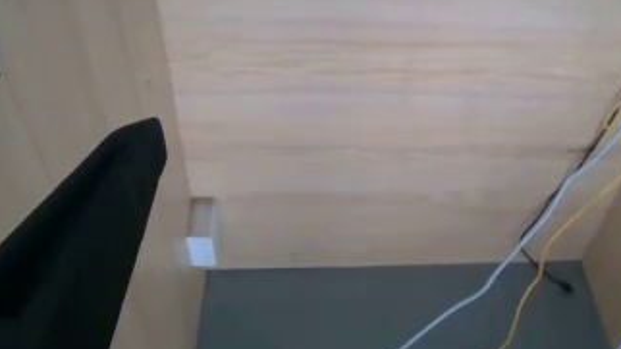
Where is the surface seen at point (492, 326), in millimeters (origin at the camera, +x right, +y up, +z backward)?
(312, -263, -1066)

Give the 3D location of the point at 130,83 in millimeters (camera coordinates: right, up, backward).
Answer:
(-173, 87, -632)

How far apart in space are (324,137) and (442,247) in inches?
13.84

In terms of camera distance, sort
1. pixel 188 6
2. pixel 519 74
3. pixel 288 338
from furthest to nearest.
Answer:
1. pixel 288 338
2. pixel 519 74
3. pixel 188 6

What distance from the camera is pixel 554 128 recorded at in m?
0.917

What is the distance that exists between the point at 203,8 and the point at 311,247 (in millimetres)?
497

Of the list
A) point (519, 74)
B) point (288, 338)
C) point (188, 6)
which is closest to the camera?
point (188, 6)

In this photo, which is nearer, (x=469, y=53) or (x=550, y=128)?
(x=469, y=53)

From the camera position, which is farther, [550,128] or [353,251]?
[353,251]

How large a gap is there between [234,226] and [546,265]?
0.565m

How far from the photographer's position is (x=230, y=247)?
108.6 centimetres

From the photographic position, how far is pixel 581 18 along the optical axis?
77.8cm

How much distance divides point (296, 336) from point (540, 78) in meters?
0.565

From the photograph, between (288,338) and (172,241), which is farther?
(288,338)

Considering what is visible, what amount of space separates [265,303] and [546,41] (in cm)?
61.9

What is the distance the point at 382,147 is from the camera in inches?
36.66

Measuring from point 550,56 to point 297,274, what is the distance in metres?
0.564

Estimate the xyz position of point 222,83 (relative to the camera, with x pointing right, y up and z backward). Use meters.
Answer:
(-0.110, 0.114, -0.824)

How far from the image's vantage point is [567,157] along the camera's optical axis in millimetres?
963

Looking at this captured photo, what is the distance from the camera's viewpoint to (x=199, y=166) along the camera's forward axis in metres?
0.935

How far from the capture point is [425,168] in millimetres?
971

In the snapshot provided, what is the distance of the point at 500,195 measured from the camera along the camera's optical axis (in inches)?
40.32

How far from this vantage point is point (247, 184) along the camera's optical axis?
973 mm
